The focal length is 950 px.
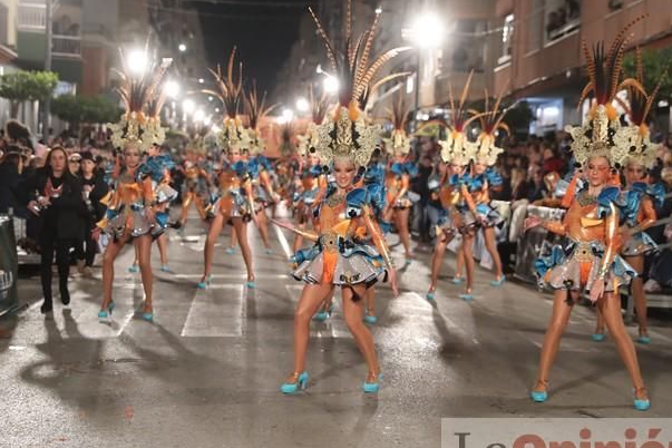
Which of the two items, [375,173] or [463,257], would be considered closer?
[375,173]

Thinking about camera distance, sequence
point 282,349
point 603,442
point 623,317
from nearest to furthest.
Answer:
point 603,442 → point 282,349 → point 623,317

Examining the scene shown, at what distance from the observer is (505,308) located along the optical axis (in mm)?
12130

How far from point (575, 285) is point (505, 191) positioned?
11.5m

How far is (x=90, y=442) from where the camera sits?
5.84m

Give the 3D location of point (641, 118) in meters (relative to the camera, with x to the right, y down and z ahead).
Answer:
(2.93, -1.01, 9.11)

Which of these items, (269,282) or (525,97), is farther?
(525,97)

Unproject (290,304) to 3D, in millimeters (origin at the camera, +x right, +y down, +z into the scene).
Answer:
(-573, 1013, 11825)

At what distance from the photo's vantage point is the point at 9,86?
28.2 meters

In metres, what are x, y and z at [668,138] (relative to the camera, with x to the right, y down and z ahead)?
(5.21, -1.34, 14.90)

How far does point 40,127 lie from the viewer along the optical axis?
41266mm

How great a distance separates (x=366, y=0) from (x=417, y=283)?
54851 millimetres

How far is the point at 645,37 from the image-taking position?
797 inches

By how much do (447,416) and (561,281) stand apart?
1.40 meters

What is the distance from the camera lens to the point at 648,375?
840 centimetres

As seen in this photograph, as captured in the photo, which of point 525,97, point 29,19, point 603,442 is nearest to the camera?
point 603,442

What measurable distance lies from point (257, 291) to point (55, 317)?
126 inches

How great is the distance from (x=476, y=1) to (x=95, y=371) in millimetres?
31534

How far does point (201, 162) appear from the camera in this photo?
82.4ft

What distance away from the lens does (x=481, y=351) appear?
9.18 metres

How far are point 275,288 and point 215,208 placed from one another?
139 centimetres

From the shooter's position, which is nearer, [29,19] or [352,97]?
[352,97]

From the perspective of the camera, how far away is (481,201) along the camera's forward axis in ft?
42.3
